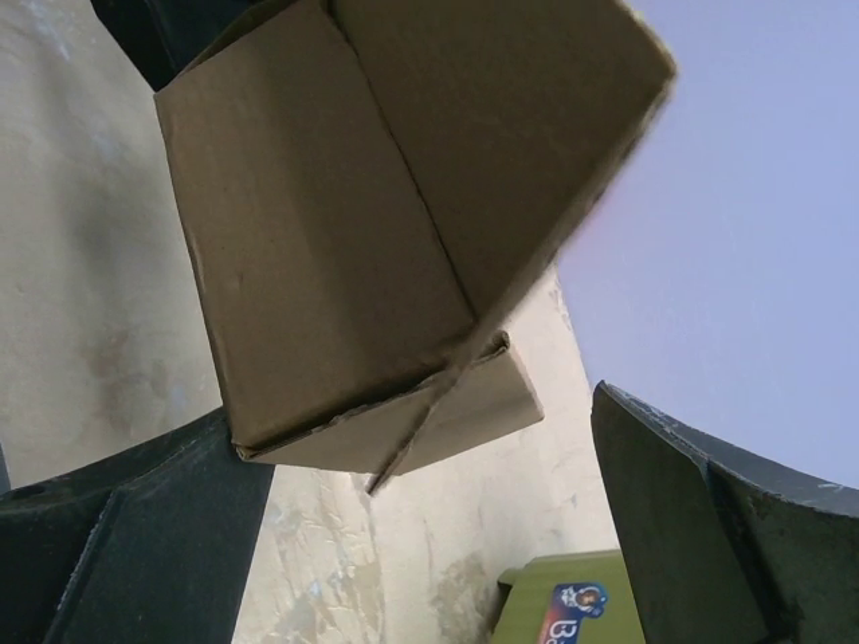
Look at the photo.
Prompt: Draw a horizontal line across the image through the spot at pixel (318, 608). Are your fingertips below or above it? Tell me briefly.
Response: In the image, the fingertips are above the spot at pixel (318, 608).

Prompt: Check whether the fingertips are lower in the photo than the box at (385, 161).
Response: Yes.

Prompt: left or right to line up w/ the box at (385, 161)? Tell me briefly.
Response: Left, judging by the image.

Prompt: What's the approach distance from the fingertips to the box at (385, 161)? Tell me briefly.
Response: Close to 17 mm.

